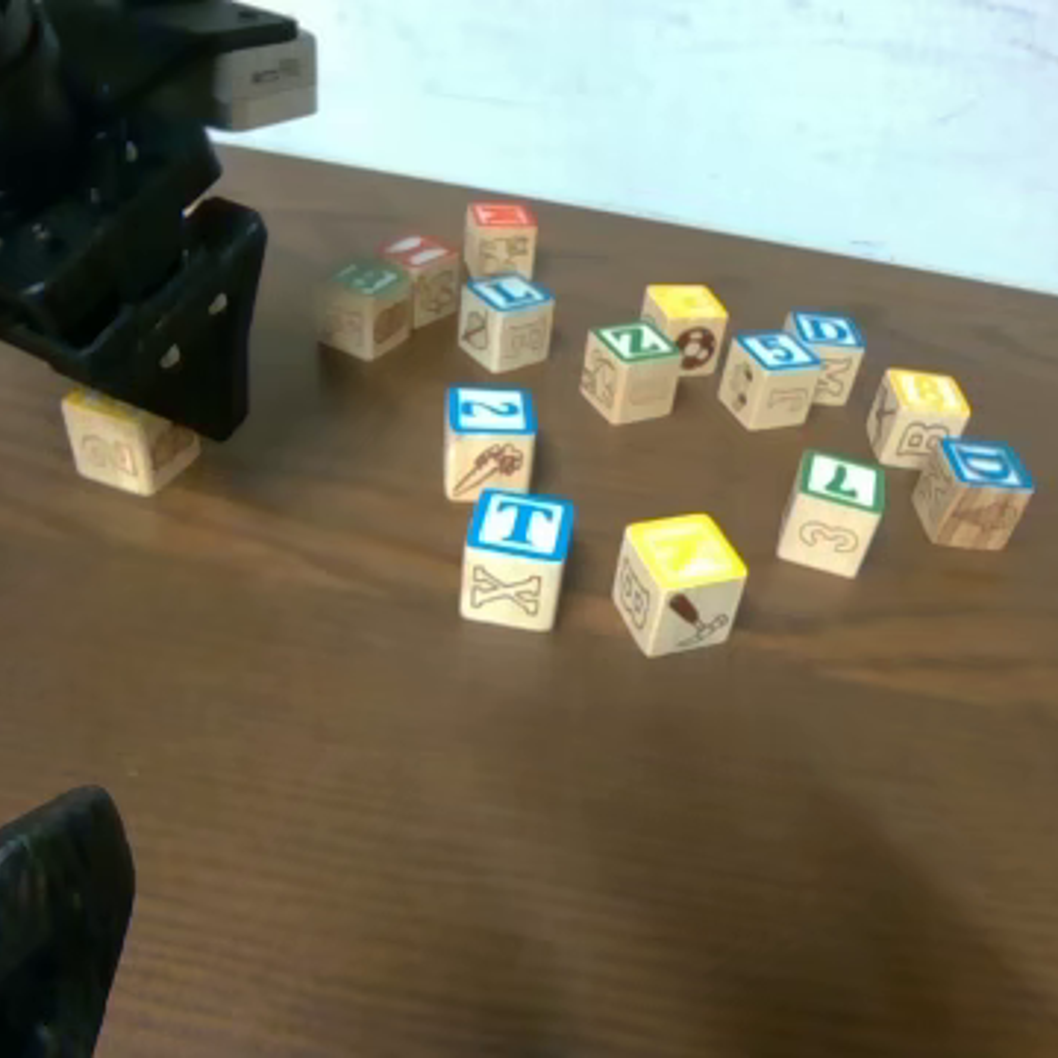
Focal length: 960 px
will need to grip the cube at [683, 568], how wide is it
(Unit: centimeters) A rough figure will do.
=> around 4 cm
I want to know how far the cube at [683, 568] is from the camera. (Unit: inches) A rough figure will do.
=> around 11 in
